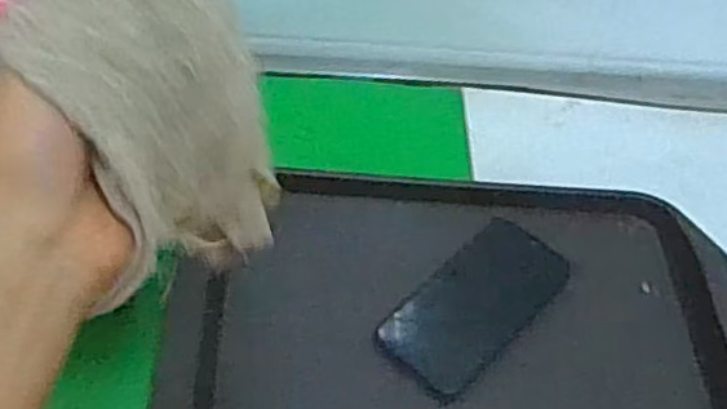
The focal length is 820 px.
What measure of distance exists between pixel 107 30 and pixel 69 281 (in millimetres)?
105

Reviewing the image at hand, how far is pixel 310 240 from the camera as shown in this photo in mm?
625

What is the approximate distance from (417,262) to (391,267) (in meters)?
0.022

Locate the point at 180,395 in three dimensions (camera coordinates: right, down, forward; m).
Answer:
(-0.118, 0.123, 0.521)

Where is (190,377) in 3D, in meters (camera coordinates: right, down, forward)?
(-0.113, 0.113, 0.529)

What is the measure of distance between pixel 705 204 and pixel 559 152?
138 millimetres

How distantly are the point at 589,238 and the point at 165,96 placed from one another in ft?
1.420

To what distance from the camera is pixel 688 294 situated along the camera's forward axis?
25.61 inches

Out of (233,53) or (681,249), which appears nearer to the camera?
(233,53)

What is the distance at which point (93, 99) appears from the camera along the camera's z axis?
31.6 centimetres

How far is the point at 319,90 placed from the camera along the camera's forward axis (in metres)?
0.741

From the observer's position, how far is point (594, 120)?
82.8 cm

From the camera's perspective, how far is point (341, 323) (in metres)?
0.587

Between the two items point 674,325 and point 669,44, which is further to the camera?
point 669,44

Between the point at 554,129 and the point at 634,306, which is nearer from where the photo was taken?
the point at 634,306

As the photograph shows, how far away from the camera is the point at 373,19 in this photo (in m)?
0.855

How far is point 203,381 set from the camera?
1.763 ft

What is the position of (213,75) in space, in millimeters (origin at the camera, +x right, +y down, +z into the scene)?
(-71, -61, 383)

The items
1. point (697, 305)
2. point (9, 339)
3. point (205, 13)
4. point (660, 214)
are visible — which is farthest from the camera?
point (660, 214)

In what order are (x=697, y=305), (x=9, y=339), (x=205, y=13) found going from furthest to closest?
(x=697, y=305), (x=205, y=13), (x=9, y=339)

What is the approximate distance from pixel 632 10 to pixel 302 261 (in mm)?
439

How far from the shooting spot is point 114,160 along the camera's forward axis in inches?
12.77

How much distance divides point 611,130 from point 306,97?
311mm
